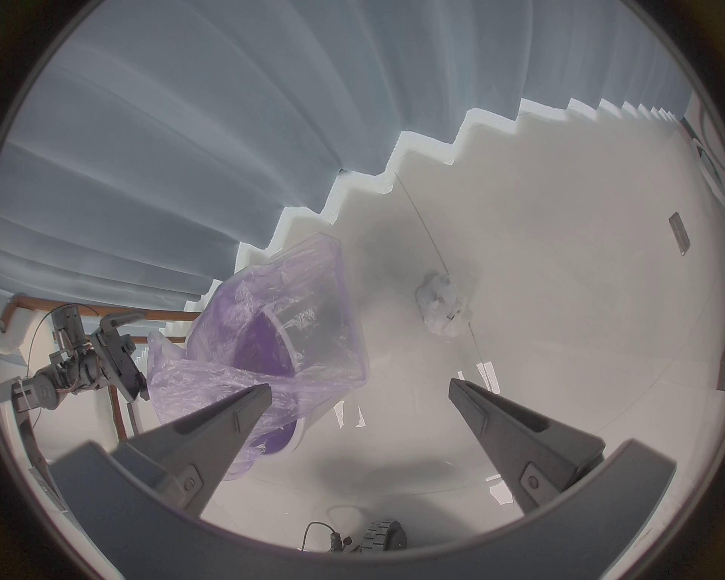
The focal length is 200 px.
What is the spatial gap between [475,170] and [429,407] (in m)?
0.508

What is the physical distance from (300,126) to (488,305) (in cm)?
49.8

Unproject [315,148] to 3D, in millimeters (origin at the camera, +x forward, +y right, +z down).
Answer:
(361, -100, -312)

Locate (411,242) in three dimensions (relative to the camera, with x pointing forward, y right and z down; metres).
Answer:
(0.393, 0.104, -0.101)

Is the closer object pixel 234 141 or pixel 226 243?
pixel 234 141

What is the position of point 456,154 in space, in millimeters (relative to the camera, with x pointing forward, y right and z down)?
(372, 223, -321)

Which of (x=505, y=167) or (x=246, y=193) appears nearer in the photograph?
(x=505, y=167)

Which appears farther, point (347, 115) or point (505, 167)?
point (505, 167)

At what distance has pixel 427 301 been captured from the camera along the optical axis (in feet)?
1.110

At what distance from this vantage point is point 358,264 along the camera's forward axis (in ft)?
1.421

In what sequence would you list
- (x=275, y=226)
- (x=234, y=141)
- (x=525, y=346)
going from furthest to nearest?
(x=275, y=226) → (x=525, y=346) → (x=234, y=141)

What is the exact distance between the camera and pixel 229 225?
0.408m

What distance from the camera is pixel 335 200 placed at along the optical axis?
478mm

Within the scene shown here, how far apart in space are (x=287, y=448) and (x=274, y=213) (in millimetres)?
540

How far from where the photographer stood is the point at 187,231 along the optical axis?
1.360ft

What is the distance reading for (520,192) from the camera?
0.312 meters

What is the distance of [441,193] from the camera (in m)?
0.380

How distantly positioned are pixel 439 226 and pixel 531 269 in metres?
0.200

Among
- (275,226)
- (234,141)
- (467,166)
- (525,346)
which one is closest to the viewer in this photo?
(234,141)

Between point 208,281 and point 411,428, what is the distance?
80.1 centimetres

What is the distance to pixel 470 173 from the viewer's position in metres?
0.358

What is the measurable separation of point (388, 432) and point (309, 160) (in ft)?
1.964

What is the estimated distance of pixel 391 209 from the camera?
1.376 ft
